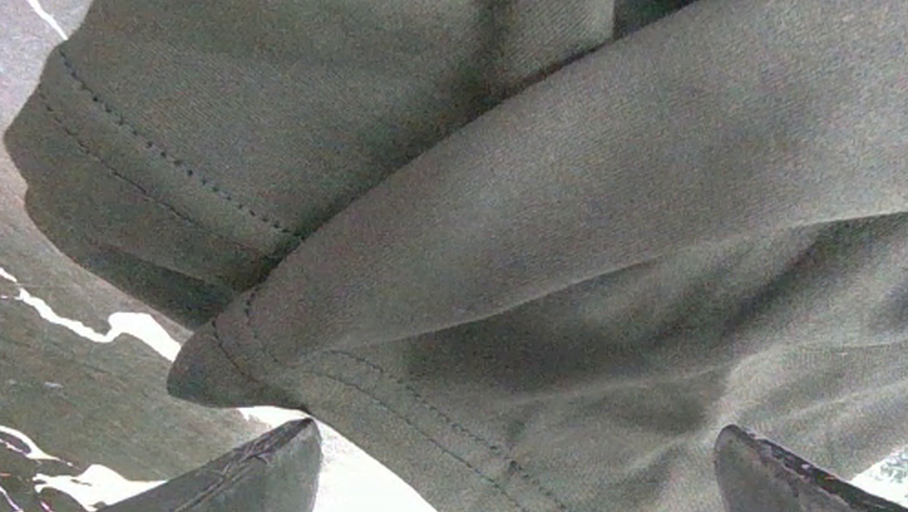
From the fingertips, the distance to the cloth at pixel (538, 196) comes to 6.2 cm.
